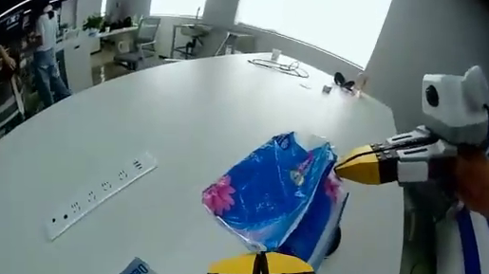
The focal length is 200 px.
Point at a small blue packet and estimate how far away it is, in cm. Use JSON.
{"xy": [262, 197], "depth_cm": 15.3}
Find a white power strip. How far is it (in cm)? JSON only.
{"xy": [119, 178], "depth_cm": 33.1}
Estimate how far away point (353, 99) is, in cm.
117.0
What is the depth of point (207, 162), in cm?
43.2
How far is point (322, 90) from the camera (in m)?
1.084
